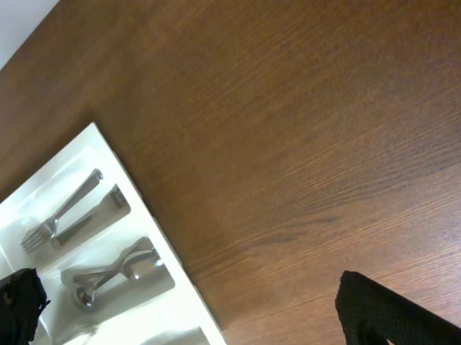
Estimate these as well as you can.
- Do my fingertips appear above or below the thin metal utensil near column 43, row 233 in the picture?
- below
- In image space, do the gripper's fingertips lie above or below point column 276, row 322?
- above
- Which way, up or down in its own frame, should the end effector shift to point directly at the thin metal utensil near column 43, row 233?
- down
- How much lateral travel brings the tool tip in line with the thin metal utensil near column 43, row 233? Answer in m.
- 0.224 meters left
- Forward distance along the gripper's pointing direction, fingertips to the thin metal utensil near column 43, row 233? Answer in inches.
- approx. 12.7 inches
